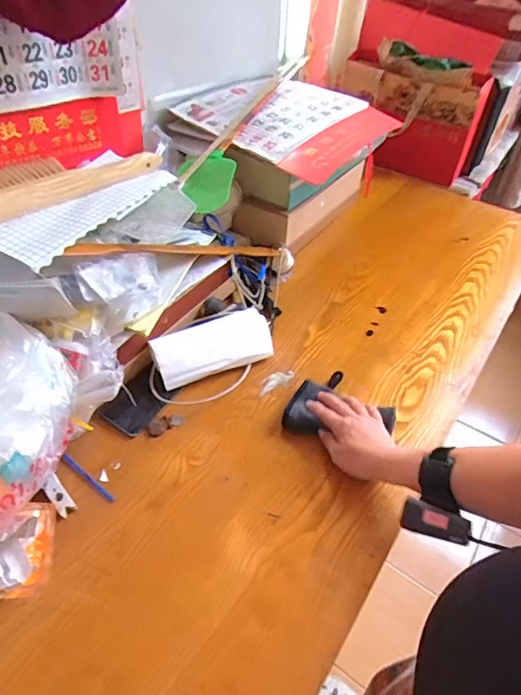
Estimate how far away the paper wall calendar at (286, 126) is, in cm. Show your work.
Opposite edges: (170, 109), (400, 125)
Real span: about 47.2 cm
Span in the image = sqrt((400 - 170)^2 + (125 - 109)^2) = 231 px
Focal length: about 450 px
Distance from the camera = focal length * real span / span in the image = 450 * 47.2 / 231 = 91.9 cm
